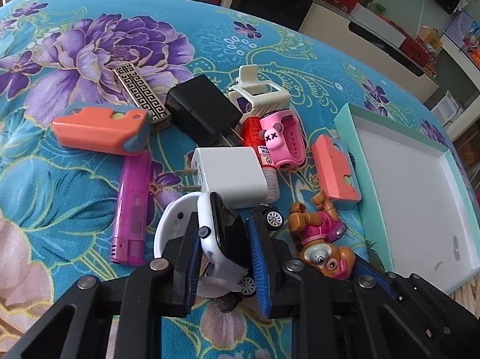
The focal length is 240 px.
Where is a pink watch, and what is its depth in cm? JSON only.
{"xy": [281, 132], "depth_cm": 17.7}
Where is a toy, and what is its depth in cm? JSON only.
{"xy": [90, 126], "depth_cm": 14.1}
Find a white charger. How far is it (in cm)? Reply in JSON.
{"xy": [231, 172], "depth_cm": 15.4}
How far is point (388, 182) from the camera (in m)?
0.231
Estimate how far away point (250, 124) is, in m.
0.198
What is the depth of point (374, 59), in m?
1.236
